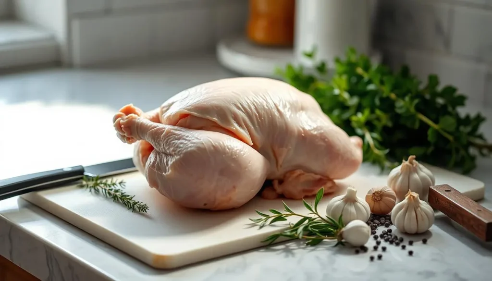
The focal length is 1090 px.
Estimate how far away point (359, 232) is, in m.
1.17
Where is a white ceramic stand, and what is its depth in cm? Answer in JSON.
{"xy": [259, 57], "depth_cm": 189.6}
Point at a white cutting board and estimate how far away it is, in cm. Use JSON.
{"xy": [193, 226], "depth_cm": 120.7}
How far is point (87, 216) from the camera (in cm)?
122.1
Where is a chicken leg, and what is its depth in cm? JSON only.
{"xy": [194, 163], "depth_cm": 119.5}
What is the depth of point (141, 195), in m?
1.29
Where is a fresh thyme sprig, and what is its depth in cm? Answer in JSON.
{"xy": [304, 224], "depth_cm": 119.7}
